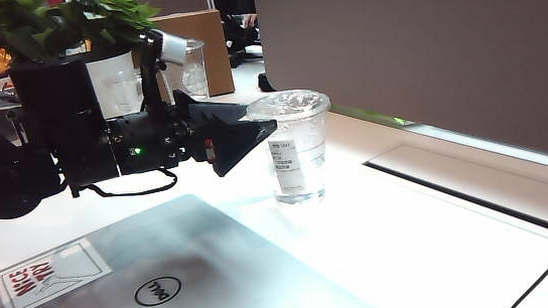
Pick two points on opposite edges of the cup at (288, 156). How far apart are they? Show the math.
Actual size ≈ 13.4 cm
Opposite edges: (288, 91), (288, 202)
Size in the image = 202 - 91 = 111 px
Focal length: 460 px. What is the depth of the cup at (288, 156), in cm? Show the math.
Depth = focal length × actual size / size in the image = 460 × 13.4 / 111 = 55.5 cm
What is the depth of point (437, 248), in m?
0.458
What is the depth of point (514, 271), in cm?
41.5
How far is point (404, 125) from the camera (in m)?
0.770
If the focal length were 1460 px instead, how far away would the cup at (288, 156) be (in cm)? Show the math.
Depth = focal length × actual size / size in the image = 1460 × 13.4 / 111 = 176.3 cm
